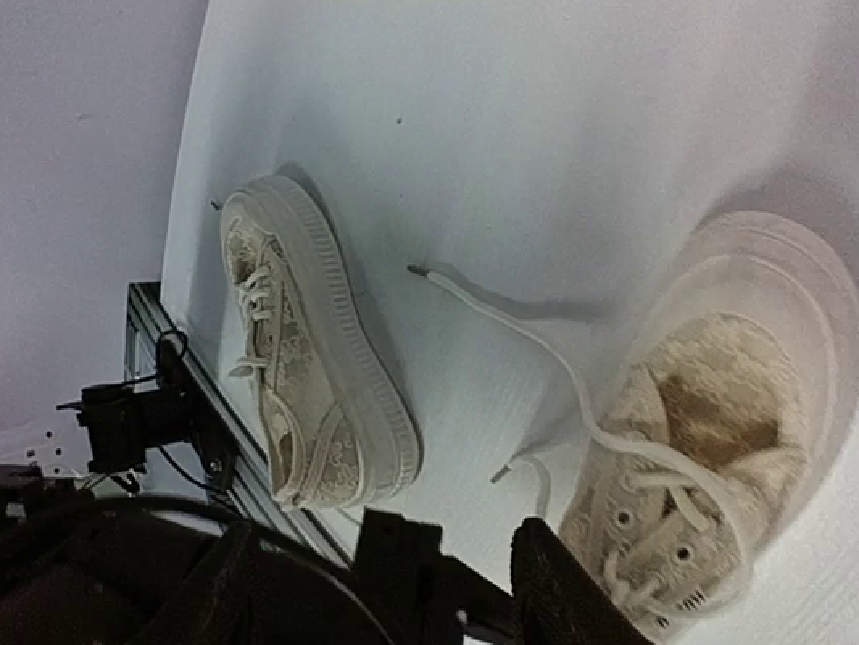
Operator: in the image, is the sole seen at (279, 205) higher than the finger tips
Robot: Yes.
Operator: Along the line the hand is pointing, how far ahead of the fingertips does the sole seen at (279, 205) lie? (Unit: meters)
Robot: Looks like 0.30 meters.
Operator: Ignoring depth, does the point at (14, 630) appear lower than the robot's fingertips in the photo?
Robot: Yes.
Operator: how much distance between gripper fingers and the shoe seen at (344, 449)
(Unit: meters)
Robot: 0.23 meters.
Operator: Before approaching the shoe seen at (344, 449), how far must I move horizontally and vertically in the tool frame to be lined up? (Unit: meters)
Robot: Move the gripper 0.03 meters to the left and 0.15 meters down.
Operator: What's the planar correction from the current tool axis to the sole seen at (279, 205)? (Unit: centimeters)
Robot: In the end effector's frame, pointing the fingers straight at the sole seen at (279, 205) calls for a shift of 8 centimeters to the left and 5 centimeters down.
